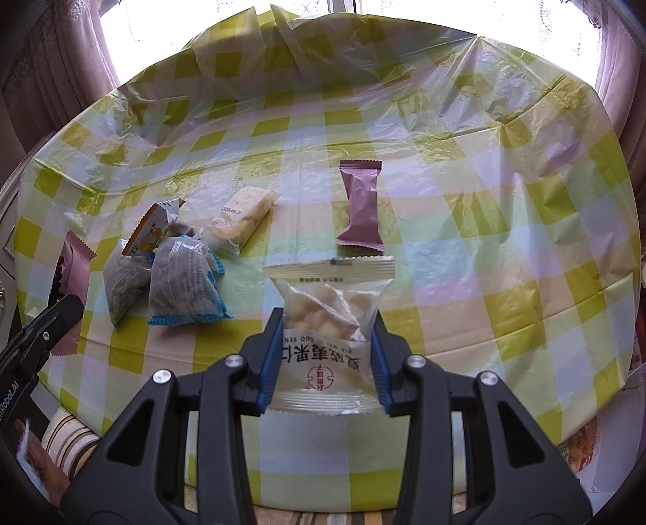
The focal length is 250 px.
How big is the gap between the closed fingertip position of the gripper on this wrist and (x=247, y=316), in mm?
75

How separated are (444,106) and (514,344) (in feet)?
1.060

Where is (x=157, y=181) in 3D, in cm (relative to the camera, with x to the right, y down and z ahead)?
(-25.7, -10.8, 30.4)

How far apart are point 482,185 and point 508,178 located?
3.9 cm

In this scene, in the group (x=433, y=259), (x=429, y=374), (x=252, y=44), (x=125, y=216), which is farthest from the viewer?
(x=252, y=44)

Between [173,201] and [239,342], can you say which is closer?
[239,342]

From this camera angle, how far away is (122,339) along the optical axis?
0.165 meters

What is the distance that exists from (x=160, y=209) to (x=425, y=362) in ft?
0.677

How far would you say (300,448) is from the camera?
0.386ft

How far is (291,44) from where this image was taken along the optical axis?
1.118ft

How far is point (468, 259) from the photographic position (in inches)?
7.10

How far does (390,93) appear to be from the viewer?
344 millimetres

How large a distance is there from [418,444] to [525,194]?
272 mm

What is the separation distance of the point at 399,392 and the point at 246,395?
49 mm

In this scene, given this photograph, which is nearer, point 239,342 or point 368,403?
point 368,403

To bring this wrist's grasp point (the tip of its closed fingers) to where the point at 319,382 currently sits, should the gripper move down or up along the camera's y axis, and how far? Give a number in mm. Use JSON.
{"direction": "down", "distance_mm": 20}

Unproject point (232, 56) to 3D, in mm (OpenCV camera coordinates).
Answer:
(-182, -379, 344)

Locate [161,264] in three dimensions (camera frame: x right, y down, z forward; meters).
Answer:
(-0.123, 0.009, 0.157)

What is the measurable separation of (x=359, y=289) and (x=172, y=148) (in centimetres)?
44.5

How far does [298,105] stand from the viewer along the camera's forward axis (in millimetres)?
385

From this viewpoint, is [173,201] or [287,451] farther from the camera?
[173,201]

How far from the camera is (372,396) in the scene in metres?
0.095

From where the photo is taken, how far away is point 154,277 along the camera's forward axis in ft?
0.509

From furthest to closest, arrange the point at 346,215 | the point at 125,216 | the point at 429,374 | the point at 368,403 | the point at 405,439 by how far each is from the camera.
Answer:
the point at 125,216, the point at 346,215, the point at 405,439, the point at 368,403, the point at 429,374

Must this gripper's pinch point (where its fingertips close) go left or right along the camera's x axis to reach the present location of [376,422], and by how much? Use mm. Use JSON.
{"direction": "right", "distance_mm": 30}

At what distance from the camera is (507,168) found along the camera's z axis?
21.9 cm

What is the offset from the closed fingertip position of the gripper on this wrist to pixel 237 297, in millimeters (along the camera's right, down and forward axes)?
(-70, -1, 54)
